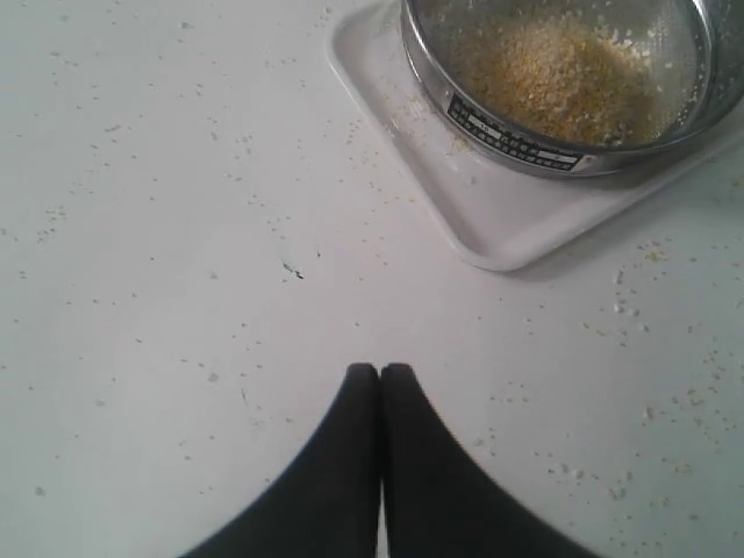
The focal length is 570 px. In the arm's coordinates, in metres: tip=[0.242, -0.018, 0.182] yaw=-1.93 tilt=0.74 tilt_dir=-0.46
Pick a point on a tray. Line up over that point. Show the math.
Tray: at (501, 215)
Spot straight below the gripper: (339, 447)
Gap right in the image ≈ 0.089 m
Gap up in the image ≈ 0.124 m
Image right, in the arm's axes = (cos(yaw), sin(yaw)) = (cos(-1.93), sin(-1.93)) = (-0.352, -0.936)
Image up, in the arm's axes = (-sin(yaw), cos(yaw)) = (0.936, -0.352)
Move = gap right × image right + gap up × image up = 0.089 × (-0.352, -0.936) + 0.124 × (0.936, -0.352) = (0.085, -0.127) m
Goal = tip + move = (0.242, -0.018) + (0.085, -0.127) = (0.327, -0.145) m
Distance to move = √(0.085² + (-0.127)²) = 0.153 m
Already lined up (within 0.02 m)? 0.153 ≥ 0.02, so no
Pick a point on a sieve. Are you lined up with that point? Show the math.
Sieve: at (559, 80)
Spot straight below the gripper: (339, 447)
Gap right in the image ≈ 0.117 m
Gap up in the image ≈ 0.194 m
Image right, in the arm's axes = (cos(yaw), sin(yaw)) = (cos(-1.93), sin(-1.93)) = (-0.352, -0.936)
Image up, in the arm's axes = (-sin(yaw), cos(yaw)) = (0.936, -0.352)
Move = gap right × image right + gap up × image up = 0.117 × (-0.352, -0.936) + 0.194 × (0.936, -0.352) = (0.140, -0.178) m
Goal = tip + move = (0.242, -0.018) + (0.140, -0.178) = (0.382, -0.196) m
Distance to move = √(0.140² + (-0.178)²) = 0.226 m
Lined up (within 0.02 m)? 0.226 ≥ 0.02, so no
